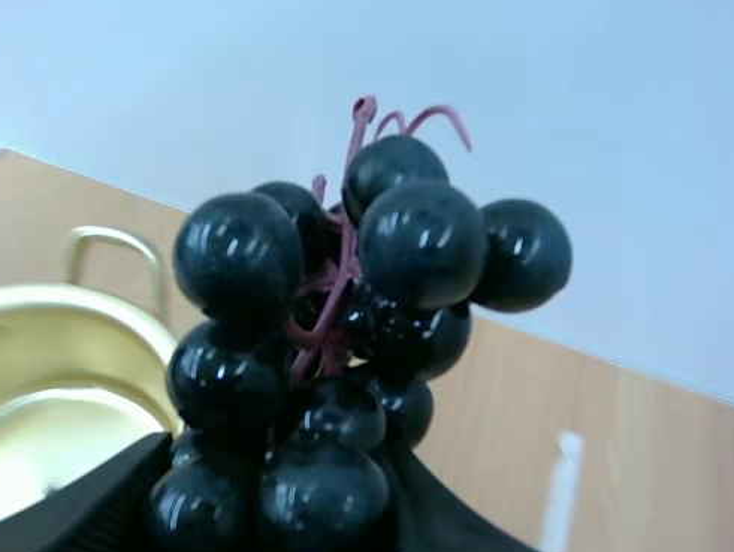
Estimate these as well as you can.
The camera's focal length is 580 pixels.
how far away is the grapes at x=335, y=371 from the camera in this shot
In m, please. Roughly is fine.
0.11

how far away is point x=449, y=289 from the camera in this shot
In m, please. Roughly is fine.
0.09

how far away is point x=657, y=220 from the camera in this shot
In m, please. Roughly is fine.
0.27

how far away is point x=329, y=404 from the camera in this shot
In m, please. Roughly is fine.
0.10

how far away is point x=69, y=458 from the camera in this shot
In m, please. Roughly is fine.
0.28

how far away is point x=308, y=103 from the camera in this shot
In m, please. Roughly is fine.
0.30

